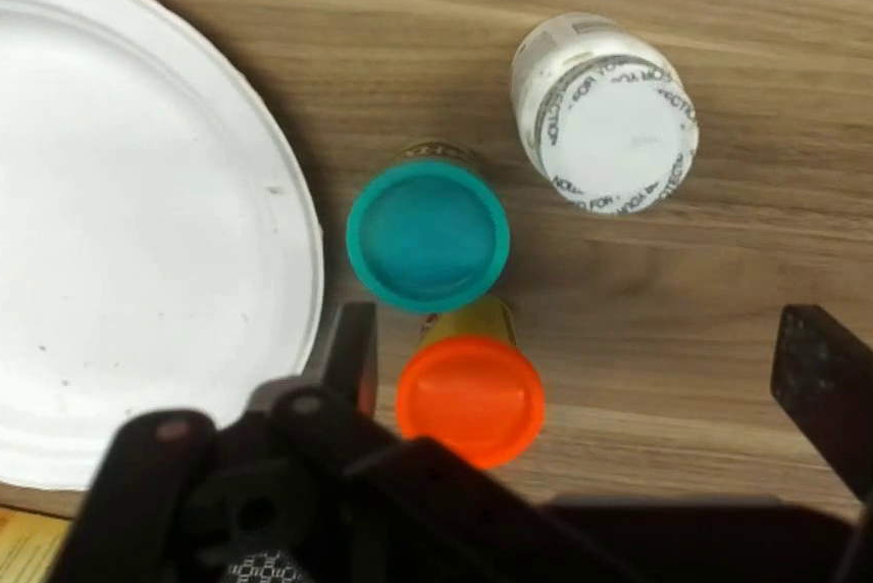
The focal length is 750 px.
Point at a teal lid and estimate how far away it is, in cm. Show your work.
Pixel: (427, 236)
Opposite edges: (346, 235), (509, 235)
Apparent size = 509 - 346 = 163 px
Real size: about 5.0 cm
Distance = focal length * real size / apparent size = 750 * 5.0 / 163 = 23.0 cm
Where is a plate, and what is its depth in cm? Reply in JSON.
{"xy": [51, 231], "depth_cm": 29.3}
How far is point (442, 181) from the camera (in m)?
0.227
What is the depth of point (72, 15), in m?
0.250
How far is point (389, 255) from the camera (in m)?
0.237
